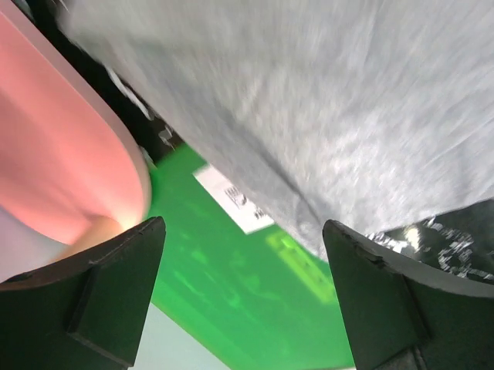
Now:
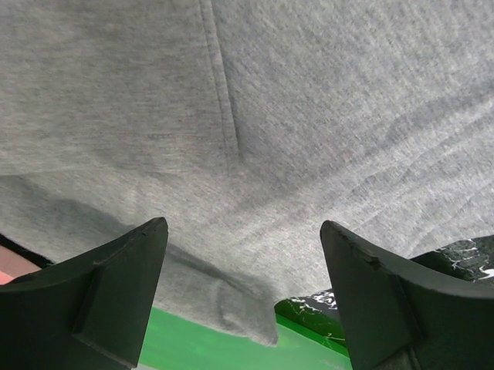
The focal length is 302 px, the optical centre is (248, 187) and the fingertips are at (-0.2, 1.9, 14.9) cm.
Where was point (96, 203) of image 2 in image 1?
[219, 93]
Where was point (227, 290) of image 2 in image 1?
[305, 207]
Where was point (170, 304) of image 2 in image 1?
[261, 195]
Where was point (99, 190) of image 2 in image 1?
[229, 78]
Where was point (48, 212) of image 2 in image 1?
[182, 94]
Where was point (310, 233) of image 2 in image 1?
[398, 153]
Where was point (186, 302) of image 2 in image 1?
[274, 198]
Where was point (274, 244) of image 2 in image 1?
[360, 164]
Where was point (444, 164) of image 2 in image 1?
out of view
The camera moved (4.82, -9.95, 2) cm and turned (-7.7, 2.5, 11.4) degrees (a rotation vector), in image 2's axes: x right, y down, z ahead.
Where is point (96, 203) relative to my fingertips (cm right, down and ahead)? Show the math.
Match in image 1: (219, 93)
Lens distortion: small
With the camera's turn undone = (219, 93) rotated by (7.7, -2.5, -11.4) degrees = (181, 55)
Parallax in y = 55 - 203 = -148 px
Pixels from centre = 55 - 187 = -132 px
Depth = (focal length * move down - pixels from centre * move ahead) / parallax = (302 * (-9.95) - (-132) * 2) / (-148) = (-3004.9 - (-264)) / (-148) = -2740.9 / (-148) = 18.5 cm
Right of the camera = (x - centre x) * depth / focal length = (96 - 248) * 18.5 / 302 = -9.3 cm
Down from the camera = (y - centre y) * depth / focal length = (203 - 187) * 18.5 / 302 = 1.0 cm
From the fingertips = (right, down, depth) - fingertips = (-9.3, 1.0, 18.5) - (-0.2, 1.9, 14.9) = (-9.1, -0.9, 3.6) cm
If I closed now, would that point be between the fingertips? no
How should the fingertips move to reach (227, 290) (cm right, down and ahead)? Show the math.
Match in image 1: (305, 207)
Lens distortion: small
With the camera's turn undone = (305, 207) rotated by (7.7, -2.5, -11.4) degrees = (290, 156)
Parallax in y = 156 - 290 = -134 px
Pixels from centre = 156 - 187 = -31 px
Depth = (focal length * move down - pixels from centre * move ahead) / parallax = (302 * (-9.95) - (-31) * 2) / (-134) = (-3004.9 - (-62)) / (-134) = -2942.9 / (-134) = 22.0 cm
Right of the camera = (x - centre x) * depth / focal length = (227 - 248) * 22.0 / 302 = -1.5 cm
Down from the camera = (y - centre y) * depth / focal length = (290 - 187) * 22.0 / 302 = 7.5 cm
From the fingertips = (right, down, depth) - fingertips = (-1.5, 7.5, 22.0) - (-0.2, 1.9, 14.9) = (-1.3, 5.6, 7.1) cm
If I closed now, would that point be between the fingertips? no
